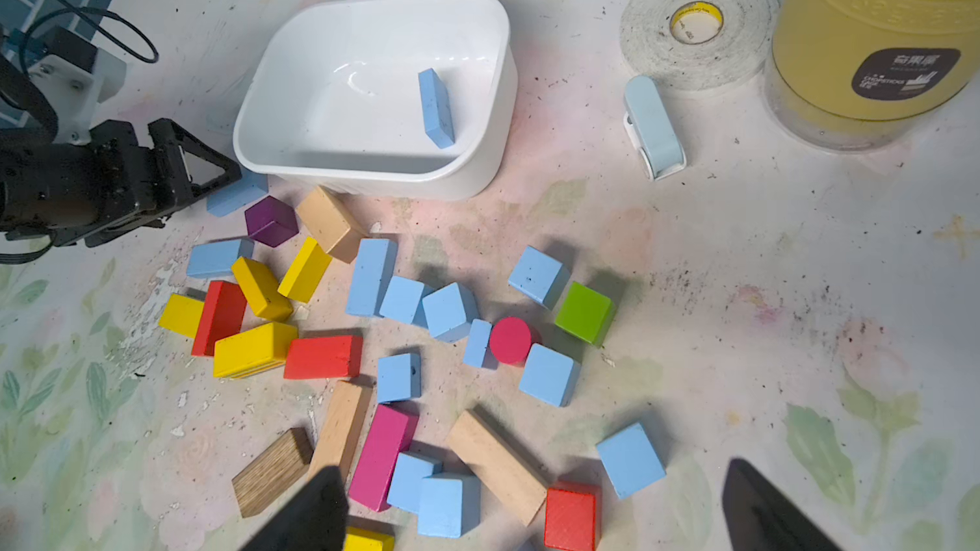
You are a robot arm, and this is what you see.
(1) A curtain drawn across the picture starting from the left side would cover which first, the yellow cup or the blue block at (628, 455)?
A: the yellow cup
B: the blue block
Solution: B: the blue block
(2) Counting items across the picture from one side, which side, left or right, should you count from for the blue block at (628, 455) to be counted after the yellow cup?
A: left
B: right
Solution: B: right
